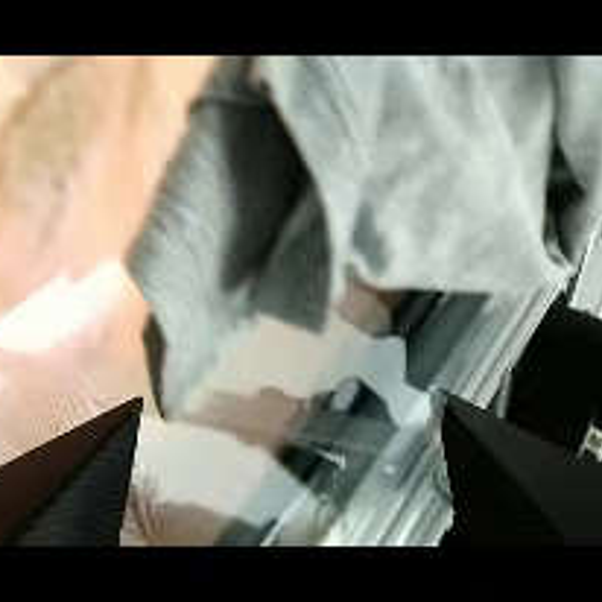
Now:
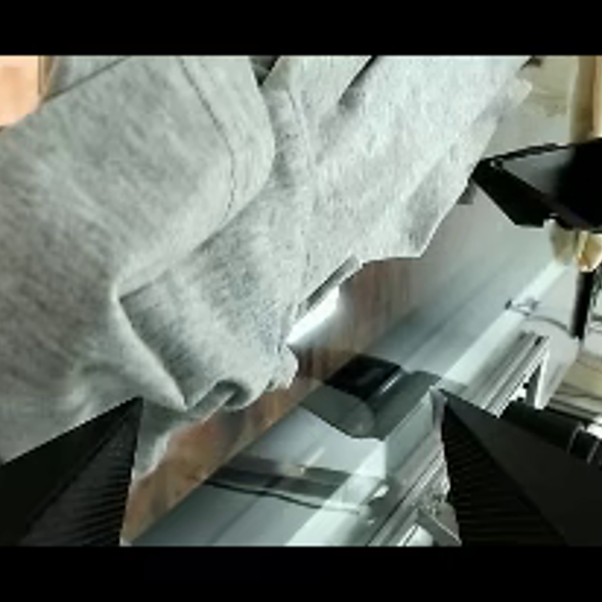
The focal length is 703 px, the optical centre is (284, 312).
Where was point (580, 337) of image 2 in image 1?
out of view
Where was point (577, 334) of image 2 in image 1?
out of view
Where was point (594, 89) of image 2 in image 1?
out of view
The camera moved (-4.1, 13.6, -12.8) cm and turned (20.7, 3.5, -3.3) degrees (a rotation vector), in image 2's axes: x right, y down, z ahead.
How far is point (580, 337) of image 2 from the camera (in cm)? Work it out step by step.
Same point in image 1: out of view, so can't triangulate
Estimated depth ≈ 112.7 cm
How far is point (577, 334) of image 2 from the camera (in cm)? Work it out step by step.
Same point in image 1: out of view, so can't triangulate
Estimated depth ≈ 111.0 cm
